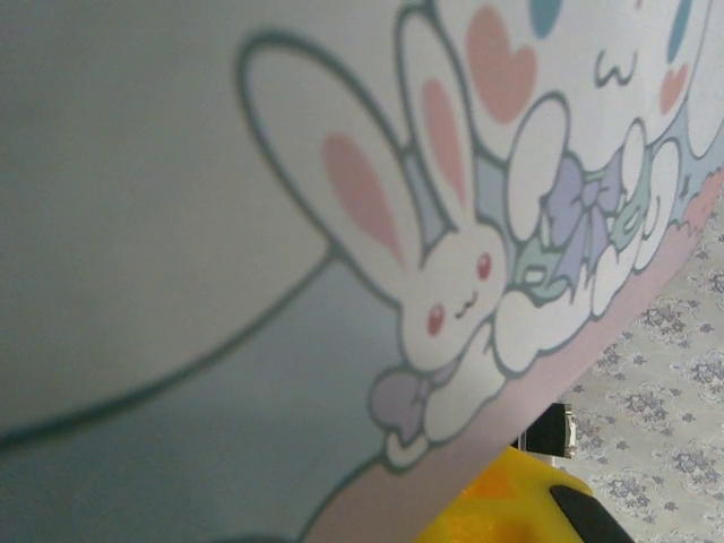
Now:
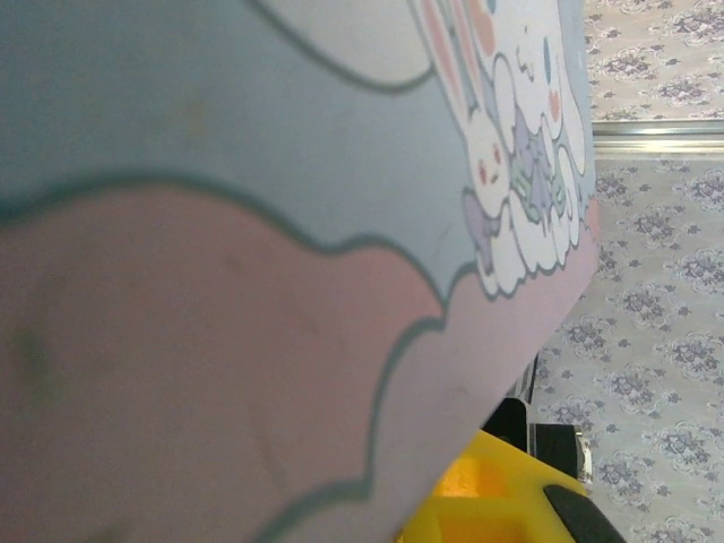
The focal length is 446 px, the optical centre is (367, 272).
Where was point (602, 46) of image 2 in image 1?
out of view
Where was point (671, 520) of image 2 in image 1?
[644, 385]
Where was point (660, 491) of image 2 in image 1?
[636, 360]
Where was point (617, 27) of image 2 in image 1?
out of view
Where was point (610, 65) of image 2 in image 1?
out of view
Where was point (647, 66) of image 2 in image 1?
out of view
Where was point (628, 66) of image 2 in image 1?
out of view
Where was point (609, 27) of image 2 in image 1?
out of view
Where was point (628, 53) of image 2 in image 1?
out of view
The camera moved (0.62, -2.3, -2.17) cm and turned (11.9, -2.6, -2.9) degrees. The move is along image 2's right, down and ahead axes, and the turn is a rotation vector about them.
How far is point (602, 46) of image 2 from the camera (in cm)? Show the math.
In image 1: out of view, so can't triangulate
Depth by eye: about 52.8 cm
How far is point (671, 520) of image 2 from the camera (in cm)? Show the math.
In image 1: (644, 385)
Lens distortion: small
With the camera's turn undone = (644, 385) rotated by (-11.9, 2.6, 2.9) degrees = (689, 513)
Parallax in x = 689 - 671 = 18 px
Pixels from centre = 689 - 367 = 322 px
Depth = (focal length * move right - pixels from centre * move ahead) / parallax = (446 * 0.62 - 322 * (-2.17)) / 18 = (276.52 - (-698.74)) / 18 = 975.26 / 18 = 54.2 cm
